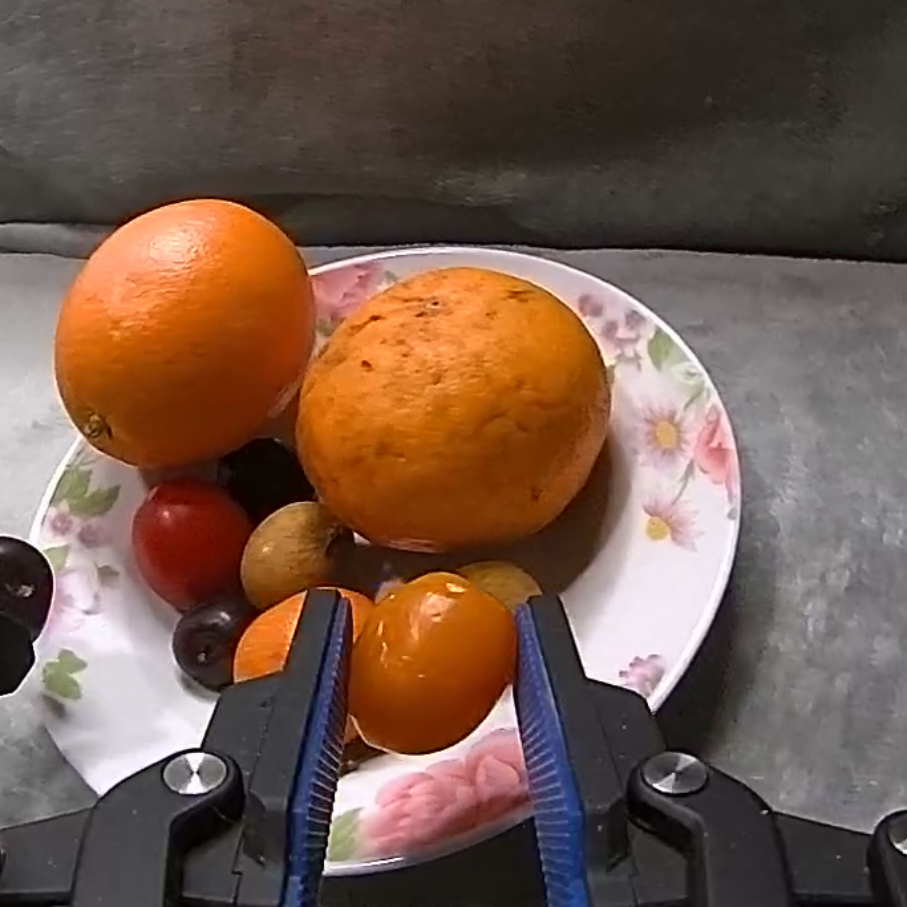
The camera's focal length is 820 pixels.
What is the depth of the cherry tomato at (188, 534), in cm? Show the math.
True size ≈ 3.2 cm
Edge pixels: (174, 607), (200, 481)
Size in the image = √((200 − 174)² + (607 − 481)²) = 129 px
Distance = focal length × true size ÷ size in the image = 820 × 3.2 ÷ 129 = 20.3 cm
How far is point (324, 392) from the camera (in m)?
0.178
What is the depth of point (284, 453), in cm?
21.6
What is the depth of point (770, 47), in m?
0.207
